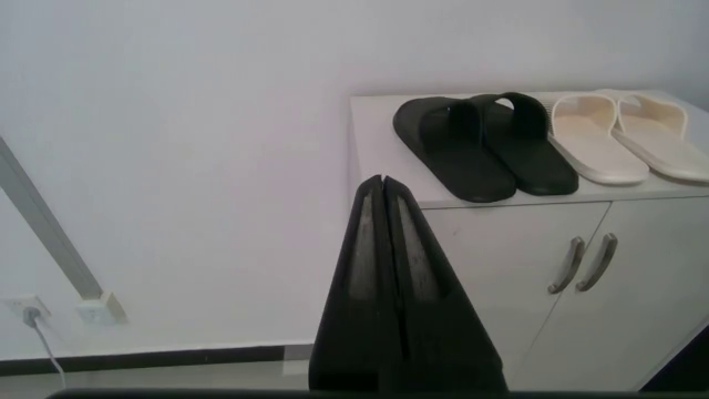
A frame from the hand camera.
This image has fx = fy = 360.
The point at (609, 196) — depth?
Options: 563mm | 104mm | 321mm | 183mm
321mm
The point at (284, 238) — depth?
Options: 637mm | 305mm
637mm
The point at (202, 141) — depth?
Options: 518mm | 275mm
518mm
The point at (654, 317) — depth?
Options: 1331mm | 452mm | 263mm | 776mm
452mm
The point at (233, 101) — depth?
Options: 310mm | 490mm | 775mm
490mm
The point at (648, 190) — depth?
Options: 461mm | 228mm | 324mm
324mm
